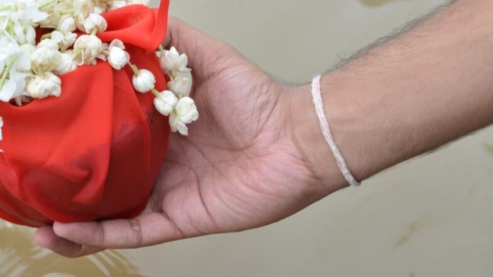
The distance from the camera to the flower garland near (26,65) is fifty-two centimetres.
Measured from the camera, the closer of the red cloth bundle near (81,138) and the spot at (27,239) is the red cloth bundle near (81,138).
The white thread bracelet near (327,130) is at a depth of fifty-nine centimetres.
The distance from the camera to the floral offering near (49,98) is fifty-four centimetres.
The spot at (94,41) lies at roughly fifty-four centimetres from the camera.
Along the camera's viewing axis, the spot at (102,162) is fifty-four centimetres out.
